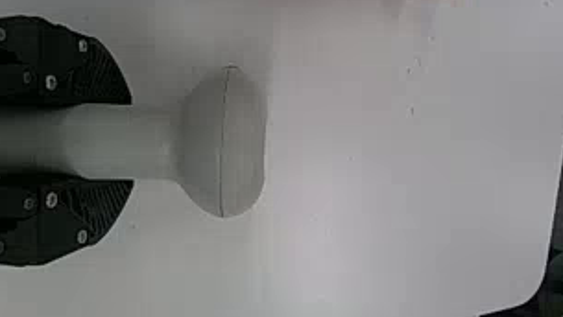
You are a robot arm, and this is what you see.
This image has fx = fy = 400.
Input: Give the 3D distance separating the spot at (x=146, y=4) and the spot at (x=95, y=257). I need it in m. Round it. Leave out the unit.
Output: 0.14
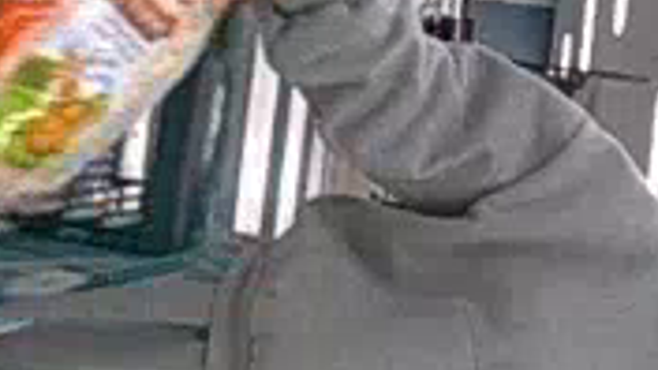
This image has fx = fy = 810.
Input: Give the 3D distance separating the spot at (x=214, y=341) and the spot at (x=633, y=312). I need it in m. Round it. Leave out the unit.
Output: 0.37
